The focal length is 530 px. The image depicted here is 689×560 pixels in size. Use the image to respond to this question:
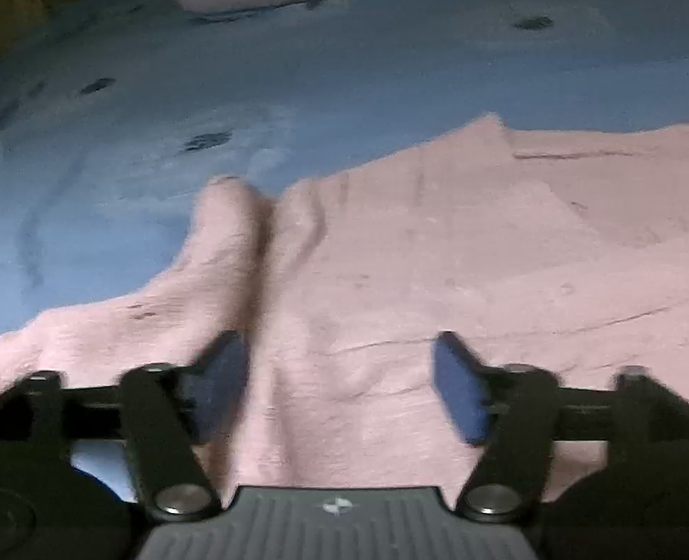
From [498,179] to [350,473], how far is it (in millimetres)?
177

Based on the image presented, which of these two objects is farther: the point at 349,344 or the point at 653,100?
the point at 653,100

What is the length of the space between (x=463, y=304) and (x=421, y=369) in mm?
37

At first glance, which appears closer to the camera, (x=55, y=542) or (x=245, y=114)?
(x=55, y=542)

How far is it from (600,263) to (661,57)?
28.8 cm

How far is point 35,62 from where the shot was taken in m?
0.929

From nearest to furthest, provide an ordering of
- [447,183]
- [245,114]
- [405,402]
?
[405,402] → [447,183] → [245,114]

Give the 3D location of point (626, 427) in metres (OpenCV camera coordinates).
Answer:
(0.048, 0.027, 0.079)

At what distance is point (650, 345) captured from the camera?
0.587 feet

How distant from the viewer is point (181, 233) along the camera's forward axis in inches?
12.73

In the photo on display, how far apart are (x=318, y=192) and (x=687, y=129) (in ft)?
0.770

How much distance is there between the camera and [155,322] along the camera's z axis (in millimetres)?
201

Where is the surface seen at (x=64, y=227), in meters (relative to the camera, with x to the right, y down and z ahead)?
(-0.220, -0.037, 0.371)

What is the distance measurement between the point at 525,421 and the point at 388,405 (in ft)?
0.377

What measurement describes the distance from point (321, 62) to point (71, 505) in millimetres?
518

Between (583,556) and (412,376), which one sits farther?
(412,376)

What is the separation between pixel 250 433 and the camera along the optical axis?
0.199 meters

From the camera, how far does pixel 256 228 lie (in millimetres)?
263

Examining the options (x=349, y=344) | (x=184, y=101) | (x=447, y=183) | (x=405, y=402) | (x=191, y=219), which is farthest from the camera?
(x=184, y=101)

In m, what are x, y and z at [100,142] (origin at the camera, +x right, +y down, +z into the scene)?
(-0.253, -0.137, 0.489)

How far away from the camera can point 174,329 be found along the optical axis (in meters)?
0.203

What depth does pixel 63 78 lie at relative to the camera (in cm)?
76.9

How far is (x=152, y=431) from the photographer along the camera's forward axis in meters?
0.080
